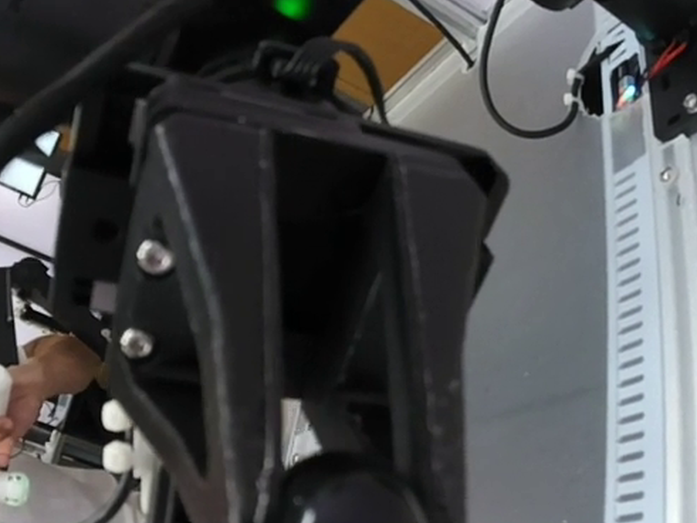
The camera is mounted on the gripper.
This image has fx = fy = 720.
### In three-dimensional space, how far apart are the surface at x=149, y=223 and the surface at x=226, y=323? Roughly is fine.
about 3 cm

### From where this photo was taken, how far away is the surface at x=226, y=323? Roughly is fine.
about 10 cm

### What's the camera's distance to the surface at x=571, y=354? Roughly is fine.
about 44 cm

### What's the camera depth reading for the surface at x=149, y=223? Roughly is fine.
about 12 cm

